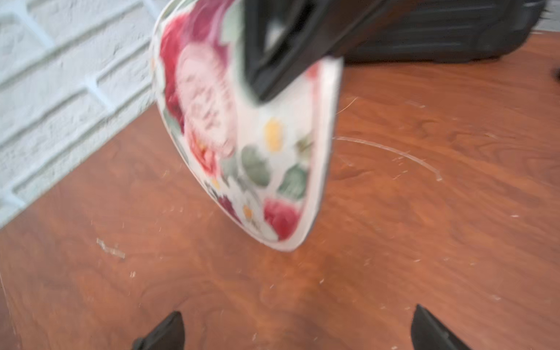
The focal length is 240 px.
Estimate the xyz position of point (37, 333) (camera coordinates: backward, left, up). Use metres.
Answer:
(-0.250, 0.228, -0.140)

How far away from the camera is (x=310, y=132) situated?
3.58 inches

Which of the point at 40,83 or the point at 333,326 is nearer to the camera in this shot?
the point at 333,326

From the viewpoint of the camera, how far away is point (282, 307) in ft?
0.64

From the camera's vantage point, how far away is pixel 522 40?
242 millimetres

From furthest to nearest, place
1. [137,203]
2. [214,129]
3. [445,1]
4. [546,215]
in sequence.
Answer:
[137,203] > [445,1] > [546,215] > [214,129]

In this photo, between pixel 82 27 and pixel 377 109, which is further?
pixel 82 27

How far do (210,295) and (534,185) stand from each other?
0.28 m

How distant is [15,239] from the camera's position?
0.34 meters

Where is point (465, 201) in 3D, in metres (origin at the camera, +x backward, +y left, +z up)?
(-0.193, -0.156, -0.021)

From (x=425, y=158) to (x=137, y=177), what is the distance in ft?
1.14

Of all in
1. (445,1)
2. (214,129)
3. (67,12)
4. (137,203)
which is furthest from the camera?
(67,12)

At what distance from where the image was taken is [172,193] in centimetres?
30.3

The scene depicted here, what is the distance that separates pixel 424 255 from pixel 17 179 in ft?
1.65

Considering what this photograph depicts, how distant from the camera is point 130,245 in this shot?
27.7 cm

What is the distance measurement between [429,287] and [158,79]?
0.760 feet

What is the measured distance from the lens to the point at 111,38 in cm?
37.9

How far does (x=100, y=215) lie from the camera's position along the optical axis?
319mm

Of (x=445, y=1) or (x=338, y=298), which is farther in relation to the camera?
(x=445, y=1)

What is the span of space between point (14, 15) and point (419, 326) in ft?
1.57

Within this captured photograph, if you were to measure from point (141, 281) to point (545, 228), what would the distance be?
0.34 m

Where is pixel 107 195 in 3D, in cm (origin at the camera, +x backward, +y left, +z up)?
(-33.8, 22.1, -2.5)

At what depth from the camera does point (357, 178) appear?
0.775 feet
